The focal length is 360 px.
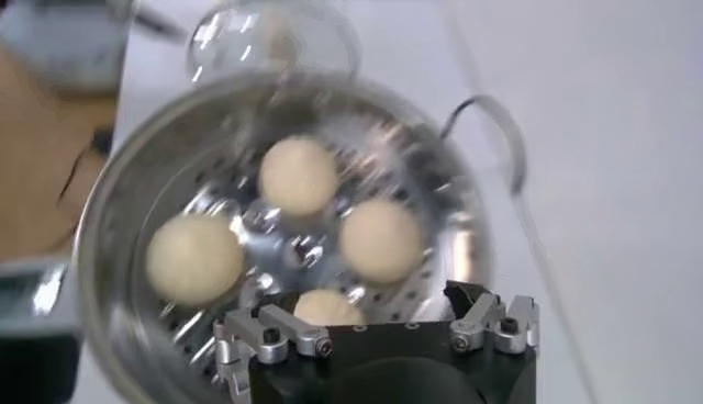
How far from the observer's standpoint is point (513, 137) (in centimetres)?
61.7

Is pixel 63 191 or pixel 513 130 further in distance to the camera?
pixel 63 191

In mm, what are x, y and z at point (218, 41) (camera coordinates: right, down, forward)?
(-231, -284, 607)

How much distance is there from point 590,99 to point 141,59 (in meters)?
0.799

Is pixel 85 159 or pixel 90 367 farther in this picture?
pixel 85 159

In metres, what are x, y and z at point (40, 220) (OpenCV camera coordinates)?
(-1.045, 0.037, 1.188)

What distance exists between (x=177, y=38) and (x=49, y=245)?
0.960m

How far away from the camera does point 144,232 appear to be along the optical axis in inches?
12.53

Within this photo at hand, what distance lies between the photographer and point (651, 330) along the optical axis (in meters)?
0.505

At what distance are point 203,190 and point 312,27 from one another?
1.416ft

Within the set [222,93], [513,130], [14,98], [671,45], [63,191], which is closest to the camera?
[222,93]

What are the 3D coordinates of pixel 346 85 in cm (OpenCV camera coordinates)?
(-0.8, -11.6, 33.8)

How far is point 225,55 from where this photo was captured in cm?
59.8

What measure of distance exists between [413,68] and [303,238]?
0.449 m

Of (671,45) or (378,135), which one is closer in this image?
(378,135)

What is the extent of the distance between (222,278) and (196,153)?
14.1cm

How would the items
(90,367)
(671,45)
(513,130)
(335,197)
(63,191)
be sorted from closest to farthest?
(335,197), (90,367), (513,130), (671,45), (63,191)

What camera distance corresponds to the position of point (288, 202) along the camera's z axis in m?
0.326

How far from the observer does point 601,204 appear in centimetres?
58.1

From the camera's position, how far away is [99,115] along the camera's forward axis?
1414 mm

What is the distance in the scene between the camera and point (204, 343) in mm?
288

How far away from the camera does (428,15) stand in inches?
28.27

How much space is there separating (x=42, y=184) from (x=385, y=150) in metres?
1.419
